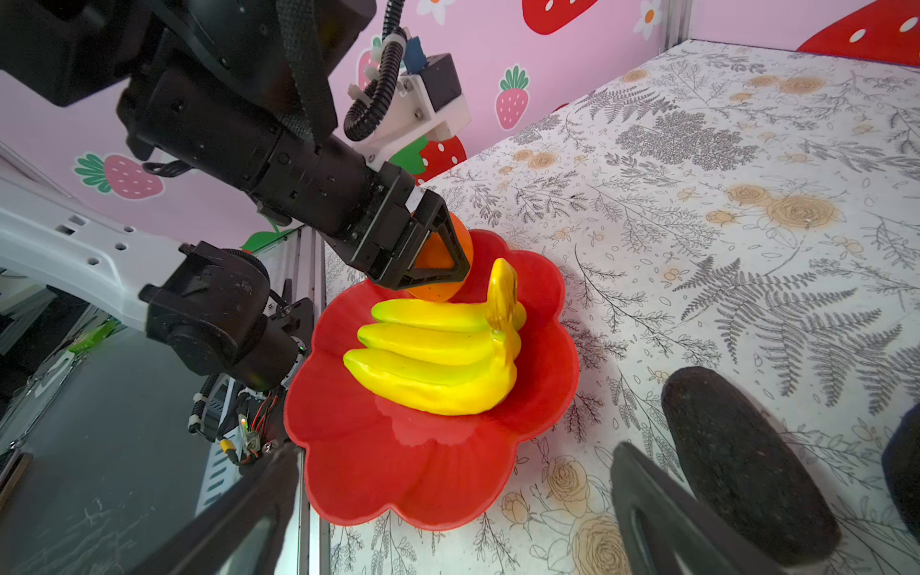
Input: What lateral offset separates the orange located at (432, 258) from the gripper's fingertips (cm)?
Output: left: 1.2 cm
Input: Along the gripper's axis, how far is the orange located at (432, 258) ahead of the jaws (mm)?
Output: 147 mm
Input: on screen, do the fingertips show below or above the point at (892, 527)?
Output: above
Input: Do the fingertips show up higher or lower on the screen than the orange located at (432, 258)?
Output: lower
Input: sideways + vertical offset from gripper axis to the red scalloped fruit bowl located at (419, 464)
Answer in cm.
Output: left: 2.4 cm / down: 13.9 cm
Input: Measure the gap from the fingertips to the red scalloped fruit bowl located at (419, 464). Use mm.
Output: 172 mm
